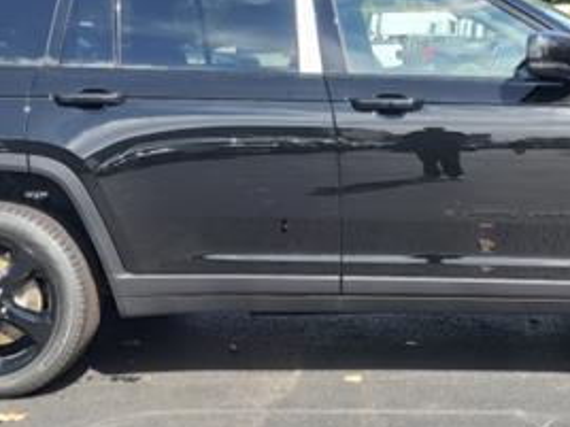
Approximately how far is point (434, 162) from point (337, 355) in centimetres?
125

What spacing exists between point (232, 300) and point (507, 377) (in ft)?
3.97

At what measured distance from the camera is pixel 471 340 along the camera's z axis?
4.70 metres

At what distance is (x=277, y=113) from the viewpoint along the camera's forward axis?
3839 mm

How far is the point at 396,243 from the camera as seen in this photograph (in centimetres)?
387

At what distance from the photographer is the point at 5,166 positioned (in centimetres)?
404

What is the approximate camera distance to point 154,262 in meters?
4.08

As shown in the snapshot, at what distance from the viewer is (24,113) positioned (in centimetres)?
401

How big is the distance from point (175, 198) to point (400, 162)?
2.94 feet

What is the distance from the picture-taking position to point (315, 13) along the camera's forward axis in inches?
154

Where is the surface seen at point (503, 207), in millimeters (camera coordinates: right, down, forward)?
(836, -23, 3755)

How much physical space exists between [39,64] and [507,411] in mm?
2296

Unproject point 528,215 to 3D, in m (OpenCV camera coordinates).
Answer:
(0.93, 0.01, 3.75)

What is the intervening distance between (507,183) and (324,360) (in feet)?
4.31

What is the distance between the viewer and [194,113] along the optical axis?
12.8 ft

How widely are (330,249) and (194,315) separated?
162cm

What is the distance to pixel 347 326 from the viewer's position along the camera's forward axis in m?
5.04

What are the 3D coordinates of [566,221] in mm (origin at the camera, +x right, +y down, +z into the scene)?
(1082, 35, 3736)

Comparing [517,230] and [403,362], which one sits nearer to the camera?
[517,230]
